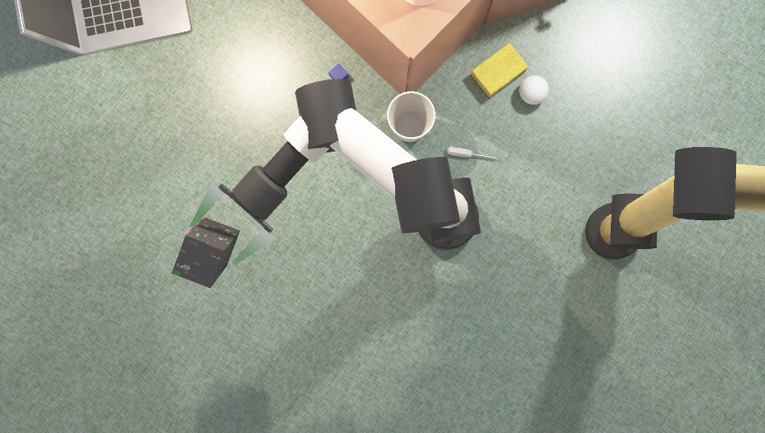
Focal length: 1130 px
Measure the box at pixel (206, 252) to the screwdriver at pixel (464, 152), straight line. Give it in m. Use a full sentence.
Between the box at pixel (206, 252) and the screwdriver at pixel (464, 152), the distance is 0.62 m.

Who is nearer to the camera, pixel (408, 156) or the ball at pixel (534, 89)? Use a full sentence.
Of pixel (408, 156) and the ball at pixel (534, 89), nearest the camera position is pixel (408, 156).

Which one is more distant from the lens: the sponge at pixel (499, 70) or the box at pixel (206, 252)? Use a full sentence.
Between the sponge at pixel (499, 70) and the box at pixel (206, 252), the object deeper in the scene is the sponge.

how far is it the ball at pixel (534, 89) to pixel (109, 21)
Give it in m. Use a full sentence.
From the ball at pixel (534, 89) to pixel (109, 21) it is 0.84 m.

